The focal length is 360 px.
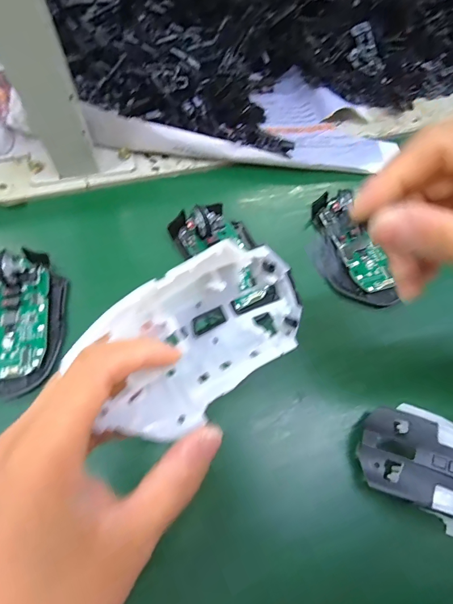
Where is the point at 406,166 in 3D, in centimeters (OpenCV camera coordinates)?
(7.1, -5.4, 14.1)

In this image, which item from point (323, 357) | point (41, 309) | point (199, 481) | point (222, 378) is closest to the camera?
point (199, 481)

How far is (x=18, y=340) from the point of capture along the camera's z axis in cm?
26.4

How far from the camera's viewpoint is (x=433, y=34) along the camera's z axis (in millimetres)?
441

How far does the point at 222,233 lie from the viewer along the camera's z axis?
0.318 m

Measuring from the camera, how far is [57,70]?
256mm

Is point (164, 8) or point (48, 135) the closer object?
point (48, 135)

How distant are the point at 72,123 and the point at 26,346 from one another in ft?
0.589

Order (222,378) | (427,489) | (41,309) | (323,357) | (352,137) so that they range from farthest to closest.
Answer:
1. (352,137)
2. (323,357)
3. (41,309)
4. (427,489)
5. (222,378)

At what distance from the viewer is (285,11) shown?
400 mm

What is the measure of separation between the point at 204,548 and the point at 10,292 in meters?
0.239

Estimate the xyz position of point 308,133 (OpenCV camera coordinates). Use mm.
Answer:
(88, -181, 381)

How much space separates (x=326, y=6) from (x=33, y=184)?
0.392 m

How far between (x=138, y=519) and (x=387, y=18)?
55.7 cm

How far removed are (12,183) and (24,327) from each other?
0.495 ft

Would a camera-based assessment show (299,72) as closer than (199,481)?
No

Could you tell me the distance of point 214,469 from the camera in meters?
0.286

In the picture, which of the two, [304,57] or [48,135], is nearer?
[48,135]

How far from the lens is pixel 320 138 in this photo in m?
0.380

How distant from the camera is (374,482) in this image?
233 millimetres

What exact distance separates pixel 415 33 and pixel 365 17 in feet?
0.227

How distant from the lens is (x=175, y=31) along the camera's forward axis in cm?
40.6

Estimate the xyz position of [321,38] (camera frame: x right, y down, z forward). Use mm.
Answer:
(105, -291, 393)
